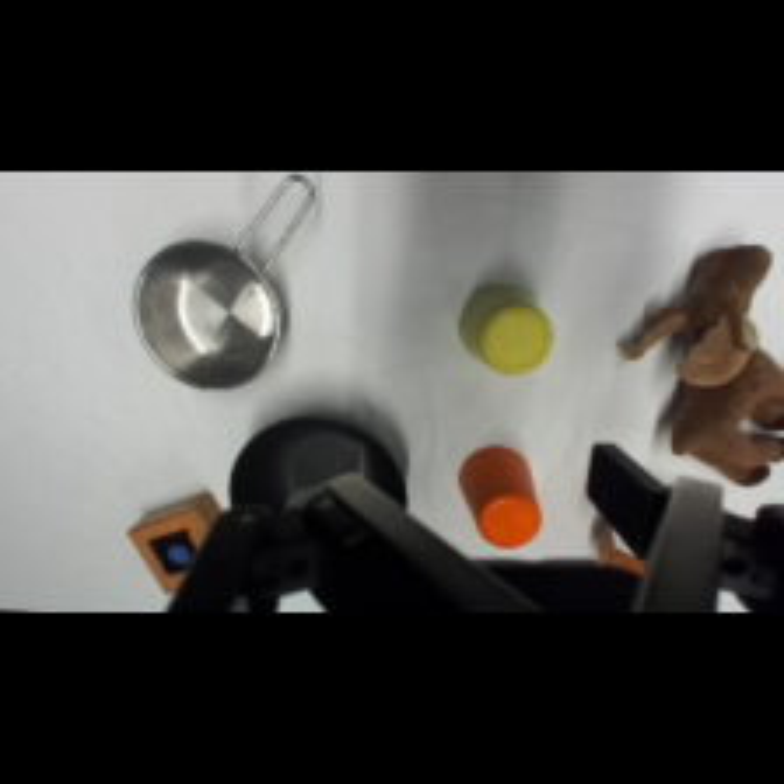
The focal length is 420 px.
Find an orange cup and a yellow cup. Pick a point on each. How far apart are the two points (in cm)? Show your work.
Orange cup: at (495, 484), depth ~ 39.7 cm
Yellow cup: at (502, 327), depth ~ 33.5 cm
Offset in the image plane ~ 13.8 cm
Depth offset = 39.7 - 33.5 = 6.2 cm
Straight-line distance = sqrt(offset in the image plane**2 + depth offset**2) = sqrt(13.8**2 + 6.2**2) = 15.1 cm
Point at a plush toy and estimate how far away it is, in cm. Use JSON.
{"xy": [729, 379], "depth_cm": 36.8}
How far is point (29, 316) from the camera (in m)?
0.437
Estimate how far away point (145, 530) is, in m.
0.461
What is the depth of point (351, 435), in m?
0.454
